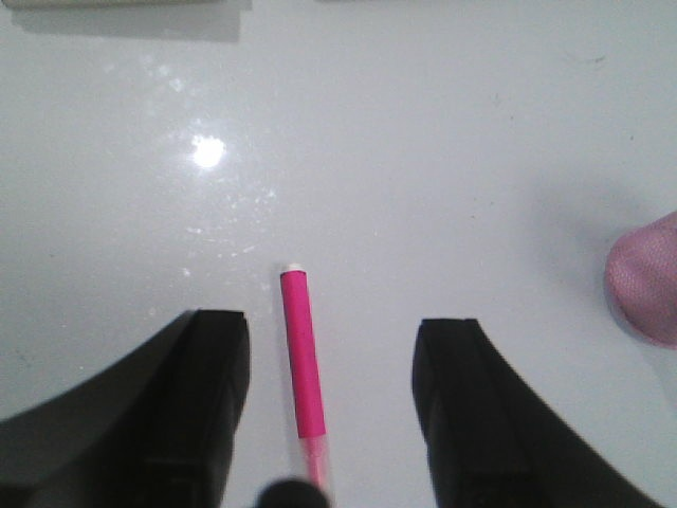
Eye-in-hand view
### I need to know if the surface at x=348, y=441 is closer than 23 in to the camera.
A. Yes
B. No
A.

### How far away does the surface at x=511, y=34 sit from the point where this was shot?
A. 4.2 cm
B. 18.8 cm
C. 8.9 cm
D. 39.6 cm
D.

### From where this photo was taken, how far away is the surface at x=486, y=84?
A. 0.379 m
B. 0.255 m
A.

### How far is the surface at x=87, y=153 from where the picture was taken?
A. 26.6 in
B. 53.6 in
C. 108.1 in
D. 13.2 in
D.

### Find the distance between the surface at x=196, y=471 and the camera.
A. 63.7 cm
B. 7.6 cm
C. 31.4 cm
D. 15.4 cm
B.

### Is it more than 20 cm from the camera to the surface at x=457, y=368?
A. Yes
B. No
B.

